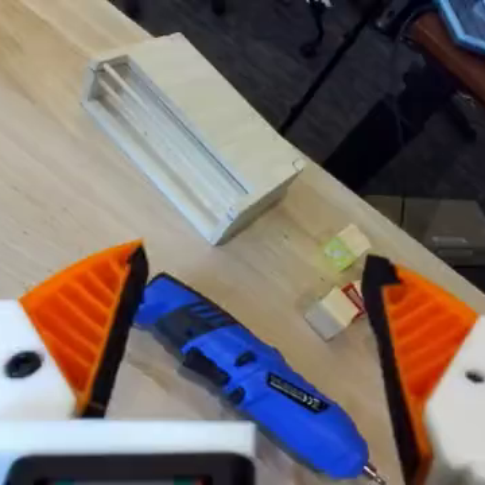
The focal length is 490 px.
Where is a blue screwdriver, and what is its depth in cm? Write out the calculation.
Pixel: (245, 384)
Endpoints: (242, 414), (285, 358)
Apparent size = √((285 − 242)² + (414 − 358)²) = 71 px
Real size ≈ 4.9 cm
Depth = focal length × real size ÷ apparent size = 490 × 4.9 ÷ 71 = 33.8 cm
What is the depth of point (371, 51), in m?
2.778
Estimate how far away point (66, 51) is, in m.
0.479
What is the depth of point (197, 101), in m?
0.443
